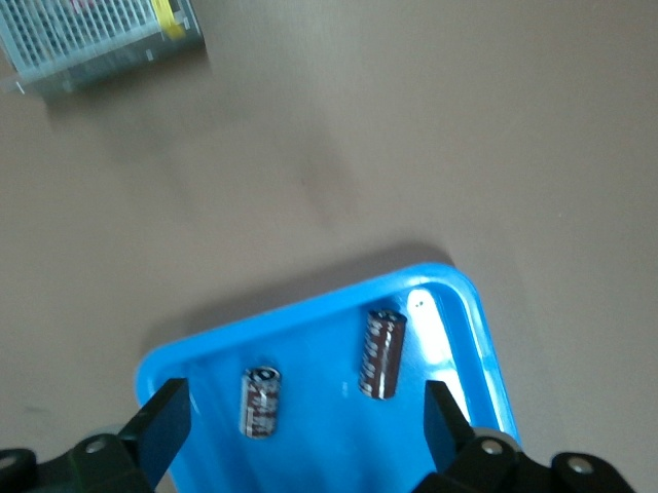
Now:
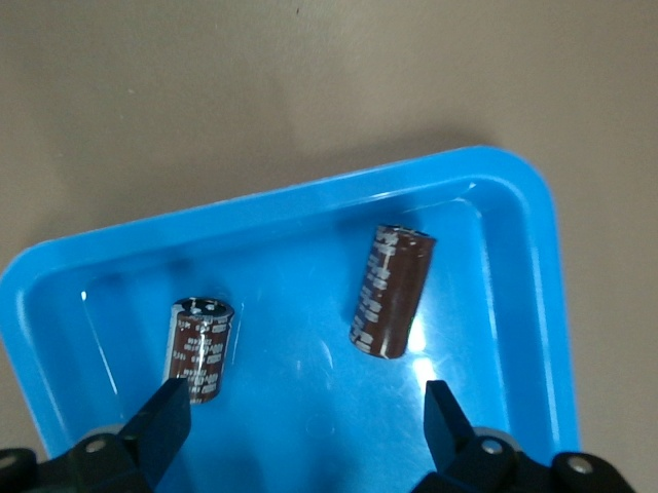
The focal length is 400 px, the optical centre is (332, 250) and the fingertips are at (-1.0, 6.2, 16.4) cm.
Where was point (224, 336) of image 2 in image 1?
[277, 394]
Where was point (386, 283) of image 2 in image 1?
[376, 353]
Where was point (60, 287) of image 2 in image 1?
[170, 372]
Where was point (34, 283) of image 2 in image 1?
[157, 373]
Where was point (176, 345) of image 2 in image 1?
[247, 402]
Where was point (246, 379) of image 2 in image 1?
[293, 419]
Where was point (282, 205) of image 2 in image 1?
[306, 312]
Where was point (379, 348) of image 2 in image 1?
[377, 393]
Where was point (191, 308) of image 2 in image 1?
[254, 377]
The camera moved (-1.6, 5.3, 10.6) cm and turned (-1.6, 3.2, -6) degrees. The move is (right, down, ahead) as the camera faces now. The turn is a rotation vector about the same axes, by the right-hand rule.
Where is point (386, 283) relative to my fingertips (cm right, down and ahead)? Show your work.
In image 1: (376, 353)
Lens distortion: small
With the camera's turn undone = (376, 353) rotated by (1.6, -3.2, 6) degrees = (343, 344)
Disparity in y = 344 − 283 = 61 px
Pixels from centre = 344 − 250 = 94 px
Depth = (focal length × move down − pixels from centre × move ahead) / disparity = (400 × 5.3 − 94 × 10.6) / 61 = (2120 − 996.4) / 61 = 1123.6 / 61 = 18.4 cm
Right of the camera = (x − centre x) × depth / focal length = (386 − 332) × 18.4 / 400 = 2.5 cm
Down from the camera = (y − centre y) × depth / focal length = (283 − 250) × 18.4 / 400 = 1.5 cm
From the fingertips = (right, down, depth) − fingertips = (2.5, 1.5, 18.4) − (-1.0, 6.2, 16.4) = (3.5, -4.7, 2.0) cm
Would the fingertips close on that exact spot? no
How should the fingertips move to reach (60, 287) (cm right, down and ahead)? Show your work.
In image 1: (170, 372)
Lens distortion: small
With the camera's turn undone = (170, 372) rotated by (1.6, -3.2, 6) degrees = (133, 344)
Disparity in x = 133 − 60 = 73 px
Pixels from centre = 133 − 332 = -199 px
Depth = (focal length × move right − pixels from centre × move ahead) / disparity = (400 × (-1.6) − (-199) × 10.6) / 73 = (-640 − (-2109.4)) / 73 = 1469.4 / 73 = 20.1 cm
Right of the camera ≈ -13.9 cm
Down from the camera ≈ 1.8 cm
From the fingertips = (right, down, depth) − fingertips = (-13.9, 1.8, 20.1) − (-1.0, 6.2, 16.4) = (-12.9, -4.4, 3.7) cm
Would the fingertips close on that exact spot? no
